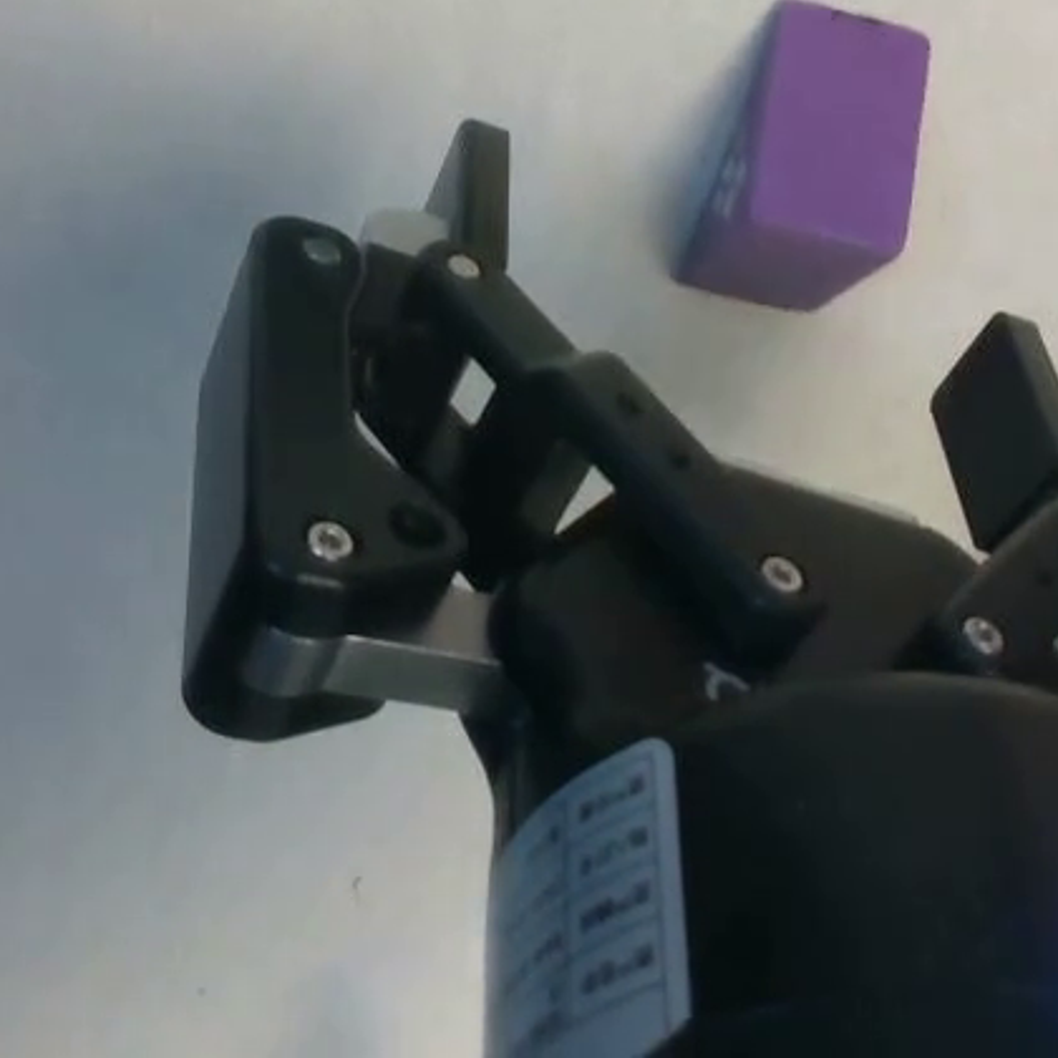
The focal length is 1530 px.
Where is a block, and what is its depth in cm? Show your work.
Position in the image: (812, 182)
Endpoints: (770, 305), (877, 20)
Apparent size = sqrt((877 - 770)^2 + (305 - 20)^2) = 304 px
Real size ≈ 5.7 cm
Depth = focal length * real size / apparent size = 1530 * 5.7 / 304 = 28.7 cm
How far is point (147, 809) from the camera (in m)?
0.39
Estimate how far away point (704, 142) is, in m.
0.29
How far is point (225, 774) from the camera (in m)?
0.39
